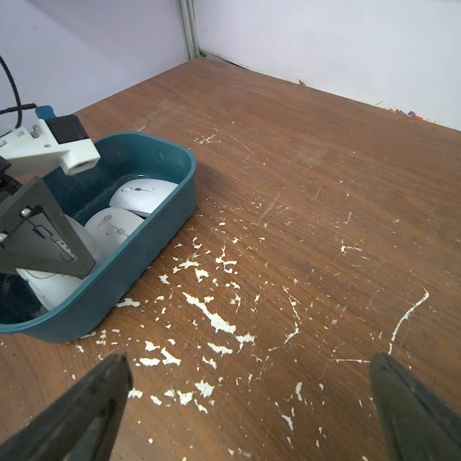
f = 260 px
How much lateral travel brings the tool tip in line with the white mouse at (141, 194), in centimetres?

13.1 centimetres to the left or so.

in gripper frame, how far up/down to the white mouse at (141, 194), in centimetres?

It's 2.5 centimetres down.

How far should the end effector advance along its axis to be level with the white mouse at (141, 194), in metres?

The white mouse at (141, 194): 0.248 metres.

